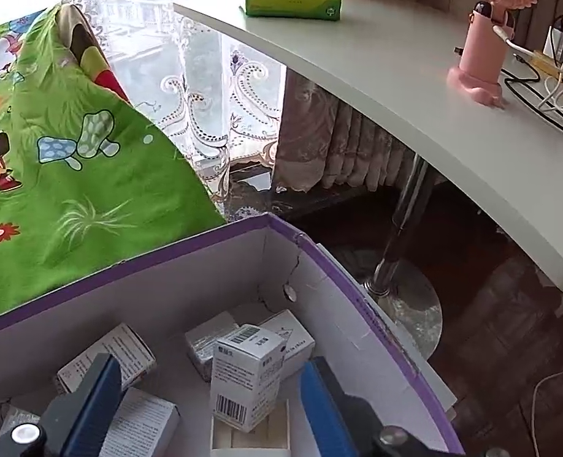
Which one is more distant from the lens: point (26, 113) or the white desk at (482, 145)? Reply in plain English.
Farther: point (26, 113)
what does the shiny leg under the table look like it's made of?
polished metal, maybe chrome
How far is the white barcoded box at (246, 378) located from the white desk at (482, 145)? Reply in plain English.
About 24.5 cm.
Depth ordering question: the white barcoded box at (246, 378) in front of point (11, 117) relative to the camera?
yes
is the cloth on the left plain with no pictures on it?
no, it has cartoon prints
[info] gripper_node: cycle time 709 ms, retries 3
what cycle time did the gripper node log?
709 ms
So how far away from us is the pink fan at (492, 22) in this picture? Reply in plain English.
Around 28.1 cm.
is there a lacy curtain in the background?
yes, a sheer patterned curtain hangs behind the table.
